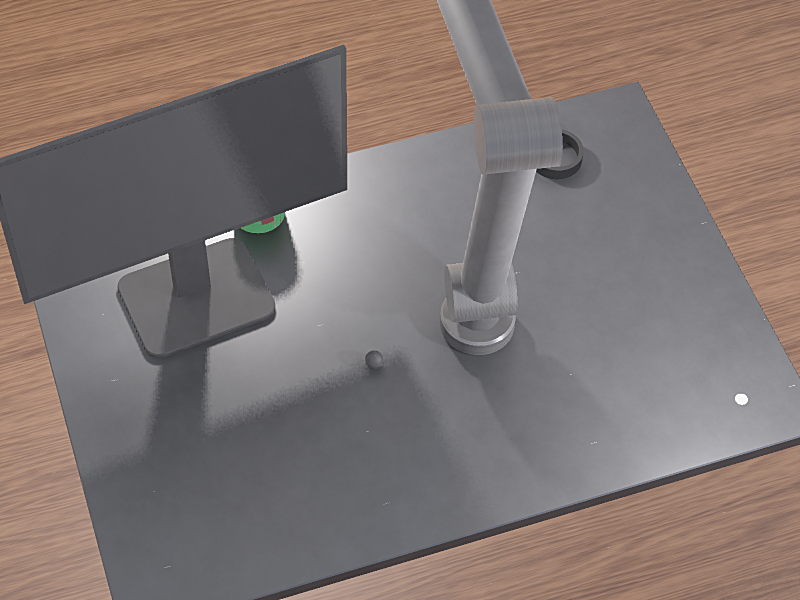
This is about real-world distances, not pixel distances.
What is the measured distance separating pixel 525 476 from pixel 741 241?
1.531m

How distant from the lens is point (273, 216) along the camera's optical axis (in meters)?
2.832

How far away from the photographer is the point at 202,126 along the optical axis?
245.6 centimetres

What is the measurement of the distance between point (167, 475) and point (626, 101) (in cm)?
105.5

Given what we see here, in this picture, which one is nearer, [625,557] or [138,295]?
[138,295]

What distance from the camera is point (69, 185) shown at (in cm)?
242.9

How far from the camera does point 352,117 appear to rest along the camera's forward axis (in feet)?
13.633

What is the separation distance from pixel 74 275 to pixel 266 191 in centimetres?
31.4

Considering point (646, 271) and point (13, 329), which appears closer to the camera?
point (646, 271)

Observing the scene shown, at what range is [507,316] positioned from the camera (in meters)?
2.735

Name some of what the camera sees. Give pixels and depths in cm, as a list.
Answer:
- monitor (179, 198): 256.0 cm

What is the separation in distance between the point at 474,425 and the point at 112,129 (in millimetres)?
720

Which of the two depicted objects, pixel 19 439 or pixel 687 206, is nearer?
pixel 687 206

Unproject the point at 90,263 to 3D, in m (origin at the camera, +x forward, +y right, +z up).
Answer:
(2.588, -0.460, 0.054)

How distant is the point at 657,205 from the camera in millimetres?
2910

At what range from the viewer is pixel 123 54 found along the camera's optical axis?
4255 millimetres

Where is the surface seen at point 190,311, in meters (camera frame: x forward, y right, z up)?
(2.759, -0.332, -0.018)

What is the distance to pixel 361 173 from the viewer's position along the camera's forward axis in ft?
9.633
